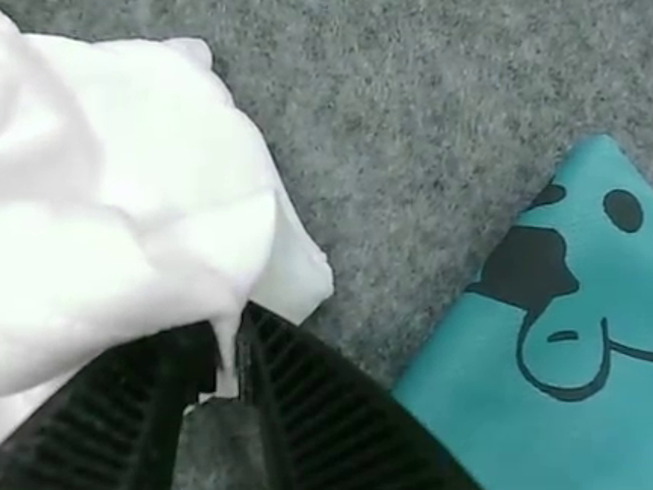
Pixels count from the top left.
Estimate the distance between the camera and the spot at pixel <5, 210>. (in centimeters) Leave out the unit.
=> 11.3
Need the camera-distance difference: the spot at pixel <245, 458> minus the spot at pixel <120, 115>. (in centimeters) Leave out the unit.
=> 2.7
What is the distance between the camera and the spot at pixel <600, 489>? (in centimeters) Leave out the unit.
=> 16.1
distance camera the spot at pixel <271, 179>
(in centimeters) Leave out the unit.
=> 13.4
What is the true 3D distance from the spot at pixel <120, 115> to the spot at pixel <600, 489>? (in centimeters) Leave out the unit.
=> 13.2
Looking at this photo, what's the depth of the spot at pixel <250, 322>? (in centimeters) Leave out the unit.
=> 12.4
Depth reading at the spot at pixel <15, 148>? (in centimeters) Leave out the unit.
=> 11.4
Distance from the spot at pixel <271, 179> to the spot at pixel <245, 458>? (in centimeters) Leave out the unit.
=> 6.3
